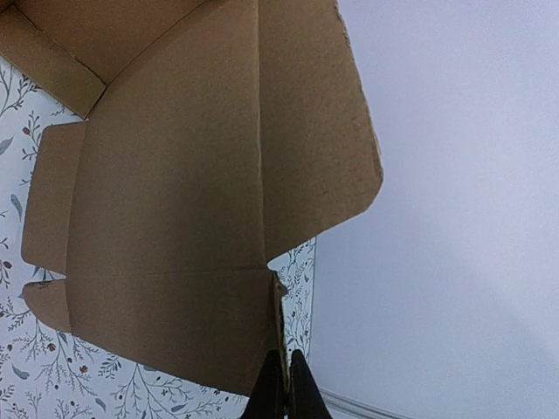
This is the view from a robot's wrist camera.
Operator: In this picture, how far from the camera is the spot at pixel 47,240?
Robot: 243 millimetres
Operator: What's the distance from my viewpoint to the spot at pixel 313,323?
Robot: 732 millimetres
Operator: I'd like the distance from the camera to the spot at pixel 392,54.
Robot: 585 millimetres
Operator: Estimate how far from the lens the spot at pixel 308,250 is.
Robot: 702 millimetres
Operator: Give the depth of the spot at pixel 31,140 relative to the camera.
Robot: 251 millimetres
